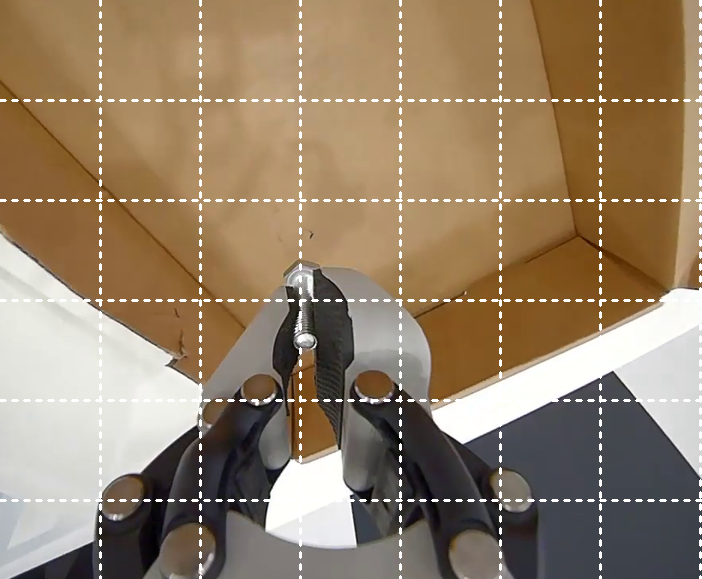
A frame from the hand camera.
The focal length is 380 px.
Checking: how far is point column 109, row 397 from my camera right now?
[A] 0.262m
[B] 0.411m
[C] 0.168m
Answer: A
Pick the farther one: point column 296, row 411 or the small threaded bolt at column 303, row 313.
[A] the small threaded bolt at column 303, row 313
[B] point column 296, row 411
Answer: B
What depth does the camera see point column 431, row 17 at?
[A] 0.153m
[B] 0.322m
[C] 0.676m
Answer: A
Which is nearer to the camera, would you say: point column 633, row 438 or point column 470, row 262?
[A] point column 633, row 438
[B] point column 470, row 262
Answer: B
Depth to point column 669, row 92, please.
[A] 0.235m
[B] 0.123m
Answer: B
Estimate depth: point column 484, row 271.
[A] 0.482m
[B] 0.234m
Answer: B
